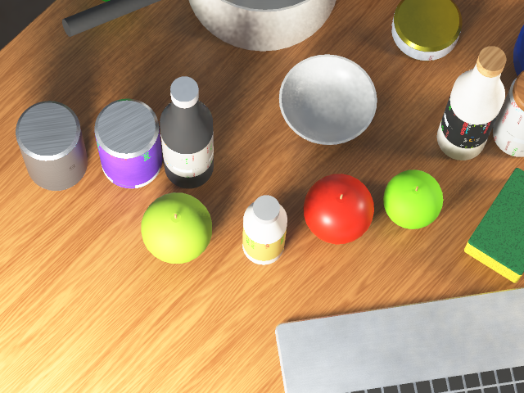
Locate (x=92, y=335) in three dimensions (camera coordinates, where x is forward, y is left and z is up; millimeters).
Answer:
(1777, 197, -162)

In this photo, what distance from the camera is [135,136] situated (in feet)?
5.720

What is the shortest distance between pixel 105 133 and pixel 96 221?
5.15 inches

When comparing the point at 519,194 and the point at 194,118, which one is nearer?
the point at 194,118

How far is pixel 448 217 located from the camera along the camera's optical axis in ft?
6.024

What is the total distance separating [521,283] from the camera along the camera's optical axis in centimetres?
181.1

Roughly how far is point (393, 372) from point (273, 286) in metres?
0.175

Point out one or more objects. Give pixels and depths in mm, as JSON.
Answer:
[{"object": "bottle", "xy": [187, 136], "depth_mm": 1697}]

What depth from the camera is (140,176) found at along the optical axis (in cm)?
180.1

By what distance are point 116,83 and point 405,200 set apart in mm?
391

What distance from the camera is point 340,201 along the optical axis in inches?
69.24

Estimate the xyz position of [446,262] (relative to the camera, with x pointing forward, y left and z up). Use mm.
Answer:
(1817, -220, -79)

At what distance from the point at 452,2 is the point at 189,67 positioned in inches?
13.23

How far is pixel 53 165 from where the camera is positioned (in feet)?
5.748

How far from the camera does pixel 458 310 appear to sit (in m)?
1.785

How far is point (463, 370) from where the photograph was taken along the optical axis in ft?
5.779

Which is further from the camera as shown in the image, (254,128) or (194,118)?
(254,128)
